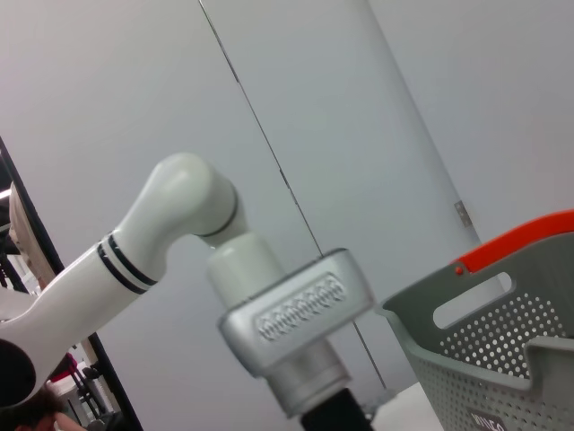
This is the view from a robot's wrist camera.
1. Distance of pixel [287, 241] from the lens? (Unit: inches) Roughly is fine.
38 inches.
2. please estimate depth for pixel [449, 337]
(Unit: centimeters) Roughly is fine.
63 centimeters.
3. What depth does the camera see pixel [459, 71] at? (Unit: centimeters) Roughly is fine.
83 centimeters.
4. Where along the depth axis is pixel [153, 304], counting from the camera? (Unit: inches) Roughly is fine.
38 inches.
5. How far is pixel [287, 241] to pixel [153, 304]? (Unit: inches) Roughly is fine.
10 inches.
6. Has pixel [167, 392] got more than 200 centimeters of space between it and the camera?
No.
